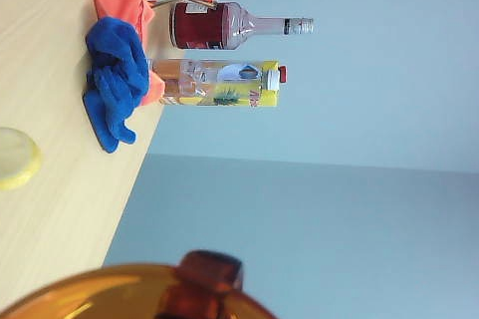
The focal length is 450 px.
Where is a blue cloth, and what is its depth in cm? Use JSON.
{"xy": [118, 75], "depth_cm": 57.8}
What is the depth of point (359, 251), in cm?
203.2
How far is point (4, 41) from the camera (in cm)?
42.1
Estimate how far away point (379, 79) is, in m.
1.963
